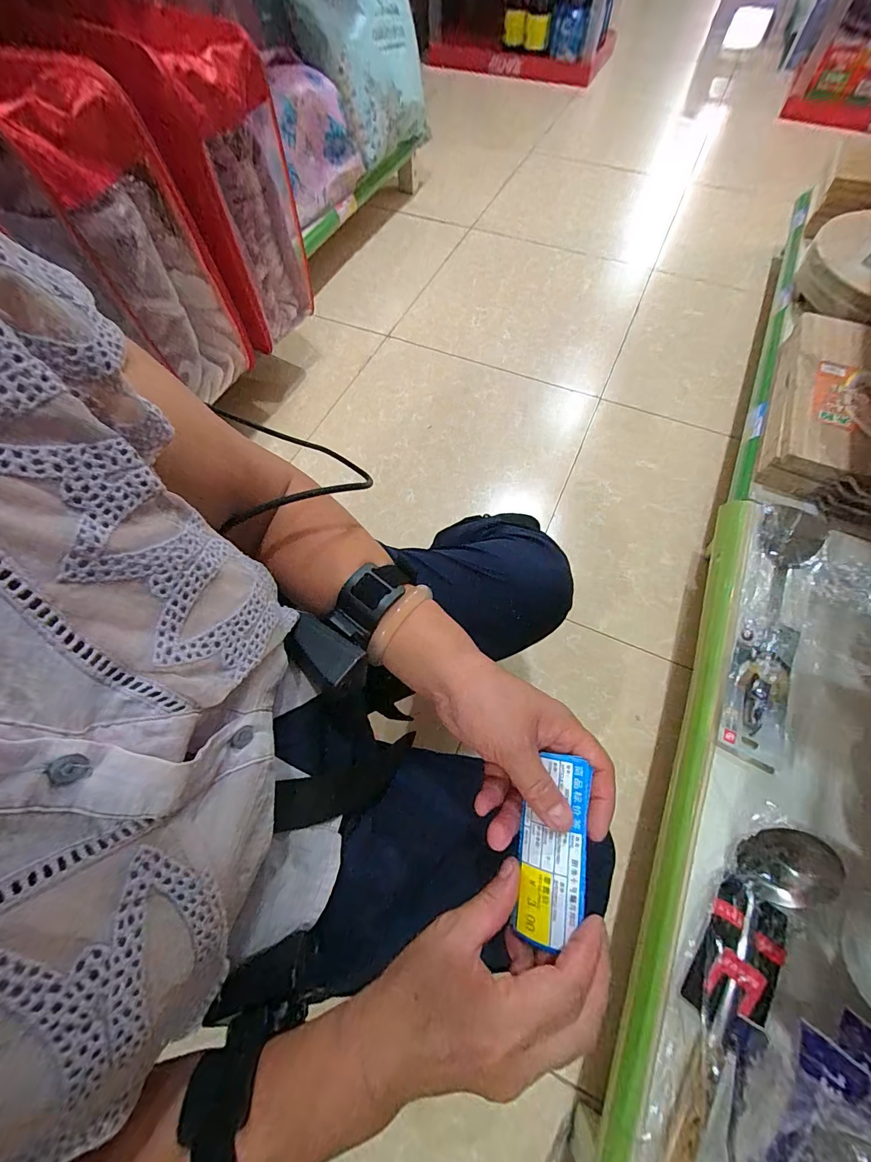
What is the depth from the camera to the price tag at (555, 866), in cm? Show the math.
Edge pixels: (562, 754), (544, 953)
True size parallel to the image plane ~ 11.9 cm
Apparent size = sqrt((562 - 544)**2 + (953 - 754)**2) = 200 px
Focal length ~ 420 px
Depth = focal length * true size / apparent size = 420 * 11.9 / 200 = 25.0 cm
